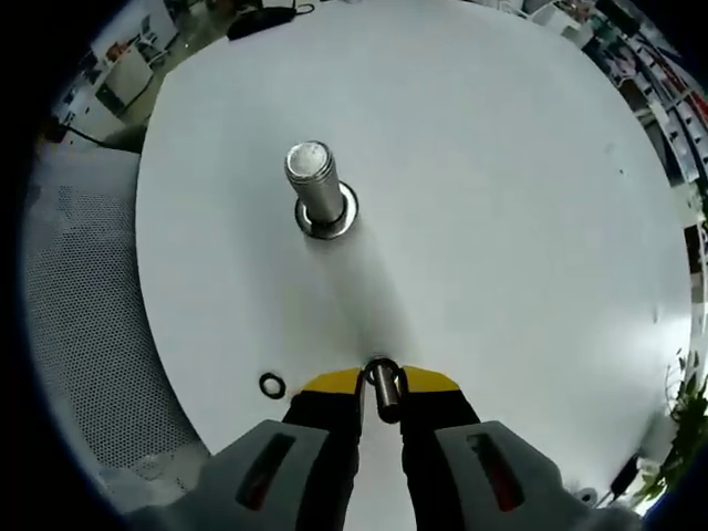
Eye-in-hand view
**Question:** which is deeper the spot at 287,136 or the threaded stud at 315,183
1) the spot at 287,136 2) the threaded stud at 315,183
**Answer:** 1

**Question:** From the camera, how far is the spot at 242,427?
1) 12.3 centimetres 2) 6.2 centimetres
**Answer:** 1

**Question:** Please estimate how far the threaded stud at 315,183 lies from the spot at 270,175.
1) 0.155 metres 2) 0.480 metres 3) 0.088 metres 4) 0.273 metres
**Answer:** 3

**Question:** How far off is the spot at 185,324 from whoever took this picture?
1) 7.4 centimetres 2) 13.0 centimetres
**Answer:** 2

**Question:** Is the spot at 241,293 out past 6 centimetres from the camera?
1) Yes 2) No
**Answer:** 1

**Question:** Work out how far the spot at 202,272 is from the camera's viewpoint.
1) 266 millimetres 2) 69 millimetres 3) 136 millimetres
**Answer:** 3

